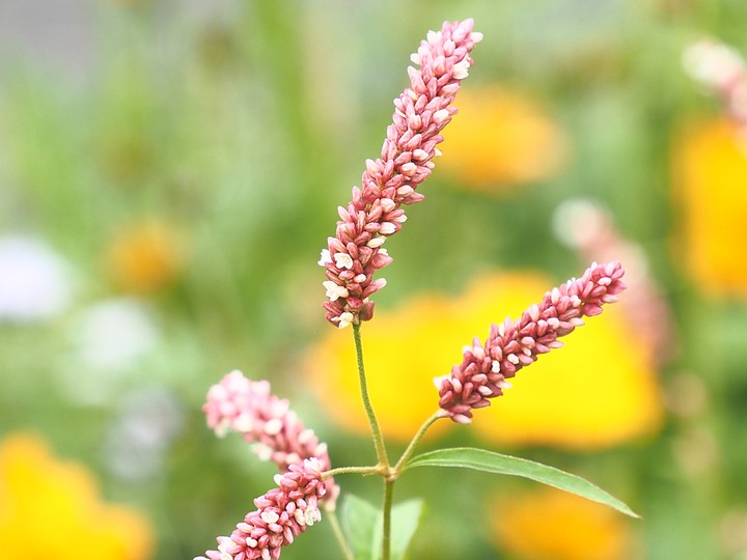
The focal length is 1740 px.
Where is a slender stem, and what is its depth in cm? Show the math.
Location: (368, 402)
Opposite edges: (353, 324), (385, 469)
Size in pixels = sqrt((385 - 353)**2 + (469 - 324)**2) = 148 px
Actual size ~ 1.9 cm
Distance = focal length * actual size / size in pixels = 1740 * 1.9 / 148 = 22.3 cm
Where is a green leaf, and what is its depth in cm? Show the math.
Location: (517, 470)
Opposite edges: (413, 457), (639, 515)
Size in pixels = sqrt((639 - 413)**2 + (515 - 457)**2) = 233 px
Actual size ~ 3.0 cm
Distance = focal length * actual size / size in pixels = 1740 * 3.0 / 233 = 22.4 cm
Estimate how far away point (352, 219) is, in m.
0.217
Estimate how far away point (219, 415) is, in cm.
24.9
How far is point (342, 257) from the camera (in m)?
0.218
